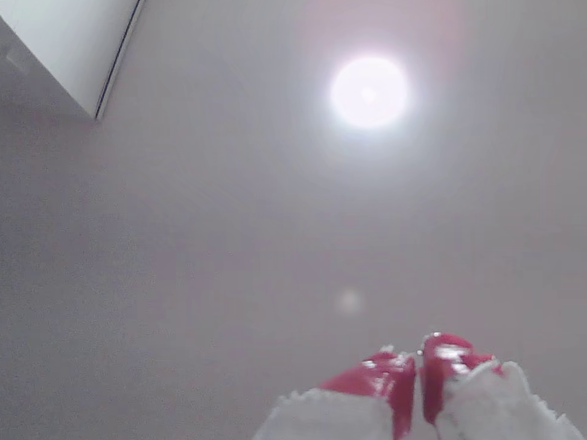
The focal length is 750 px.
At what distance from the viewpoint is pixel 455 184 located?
1.228 feet

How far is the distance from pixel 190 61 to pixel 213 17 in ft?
0.094

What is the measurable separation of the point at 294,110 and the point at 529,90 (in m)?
0.127

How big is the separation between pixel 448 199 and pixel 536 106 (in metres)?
0.073

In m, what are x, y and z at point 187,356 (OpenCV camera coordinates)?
(-0.054, 0.068, 0.364)

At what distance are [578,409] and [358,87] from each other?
0.205 metres

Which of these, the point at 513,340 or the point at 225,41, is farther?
the point at 225,41

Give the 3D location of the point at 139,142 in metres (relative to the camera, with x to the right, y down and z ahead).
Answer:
(-0.082, -0.041, 0.386)

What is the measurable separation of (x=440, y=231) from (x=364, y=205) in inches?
1.59

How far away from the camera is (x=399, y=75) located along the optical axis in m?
0.387

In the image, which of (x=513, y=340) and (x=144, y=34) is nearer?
(x=513, y=340)

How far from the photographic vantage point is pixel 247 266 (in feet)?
1.218

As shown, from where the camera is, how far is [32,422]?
1.186 ft

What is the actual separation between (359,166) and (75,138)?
15.5 cm

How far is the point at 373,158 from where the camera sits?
1.244 feet

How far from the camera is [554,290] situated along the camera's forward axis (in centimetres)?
36.2

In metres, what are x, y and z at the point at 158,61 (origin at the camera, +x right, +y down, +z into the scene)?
(-0.075, -0.086, 0.394)

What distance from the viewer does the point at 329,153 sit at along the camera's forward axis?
0.380 metres

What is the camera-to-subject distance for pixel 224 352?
36.4cm

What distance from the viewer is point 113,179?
15.10 inches
